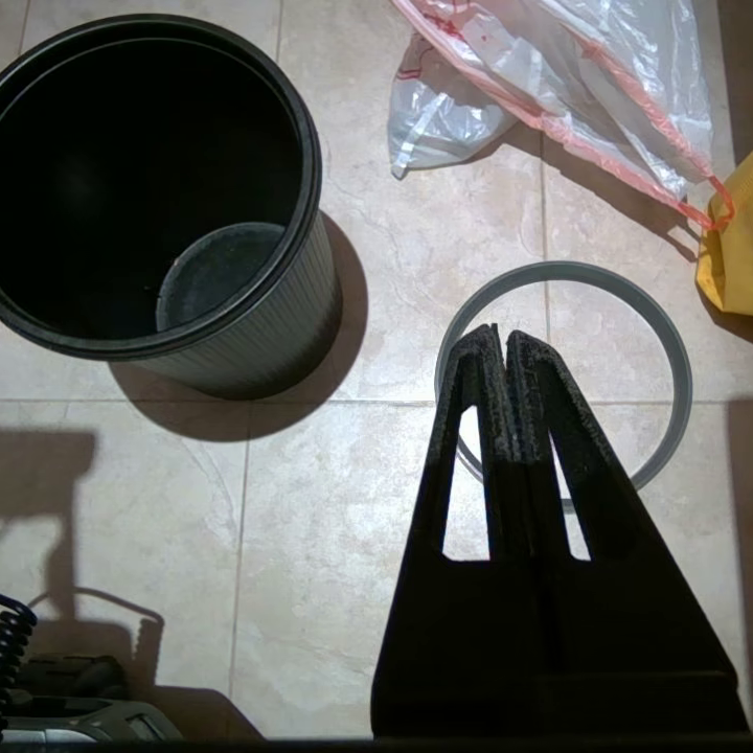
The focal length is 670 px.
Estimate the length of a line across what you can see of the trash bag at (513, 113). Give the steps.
Physical size ≈ 31.9 cm
Opposite edges: (390, 113), (709, 113)
Size in the image = 709 - 390 = 319 px
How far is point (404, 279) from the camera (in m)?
0.698
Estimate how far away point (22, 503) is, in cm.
65.3
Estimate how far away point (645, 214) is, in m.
0.707
